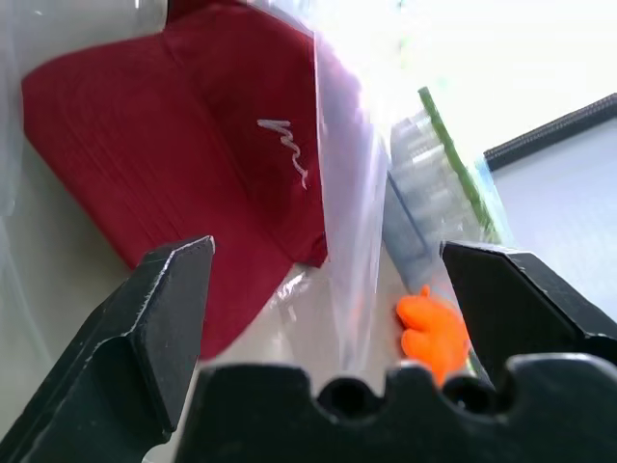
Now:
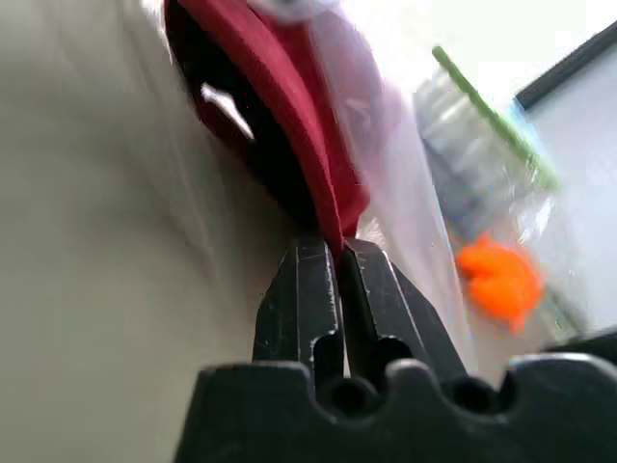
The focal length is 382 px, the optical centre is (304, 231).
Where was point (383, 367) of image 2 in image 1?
on the gripper
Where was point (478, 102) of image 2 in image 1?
[451, 154]
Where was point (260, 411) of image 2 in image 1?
on the gripper
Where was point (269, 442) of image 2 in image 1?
on the gripper
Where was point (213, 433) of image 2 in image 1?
on the gripper
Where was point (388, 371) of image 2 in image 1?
on the gripper
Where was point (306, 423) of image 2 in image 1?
on the gripper
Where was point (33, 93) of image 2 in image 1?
out of view
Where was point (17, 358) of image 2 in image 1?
out of view
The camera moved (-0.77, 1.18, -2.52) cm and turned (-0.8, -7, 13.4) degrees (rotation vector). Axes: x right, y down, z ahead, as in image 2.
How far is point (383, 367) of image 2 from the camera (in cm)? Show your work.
In image 1: it moves with the camera, so can't triangulate
Estimated depth ≈ 6.8 cm
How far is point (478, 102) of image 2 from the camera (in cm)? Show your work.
In image 1: (451, 154)
Lens distortion: small
With the camera's turn undone = (451, 154) rotated by (0.8, 7, -13.4) degrees = (483, 105)
Disparity in x = 483 - 478 = 5 px, too small to triangulate
Estimated depth ≈ 37.3 cm
